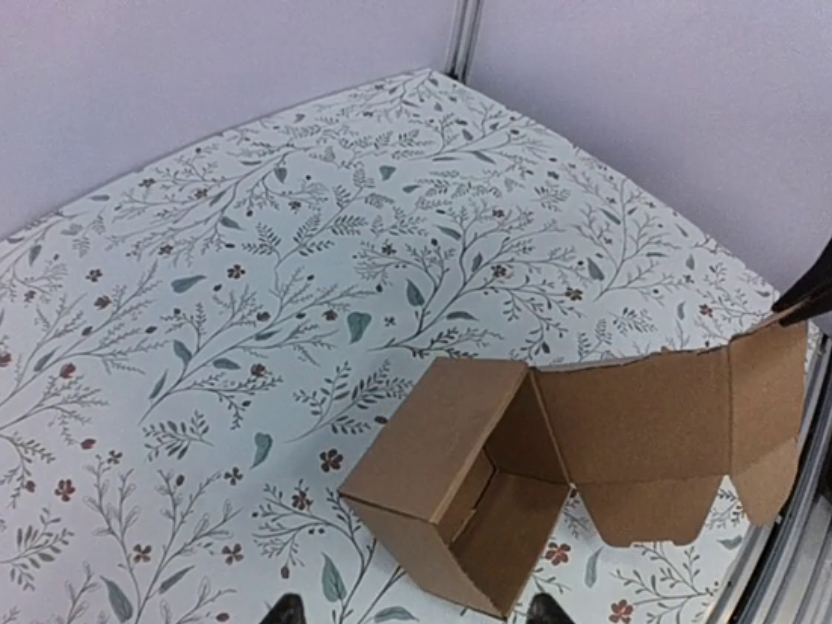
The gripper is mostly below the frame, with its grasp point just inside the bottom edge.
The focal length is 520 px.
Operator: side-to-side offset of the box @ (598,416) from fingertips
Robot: right by 9.8 cm
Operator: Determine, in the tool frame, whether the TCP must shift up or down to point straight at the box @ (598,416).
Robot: down
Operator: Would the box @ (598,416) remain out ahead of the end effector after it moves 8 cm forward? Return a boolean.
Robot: true
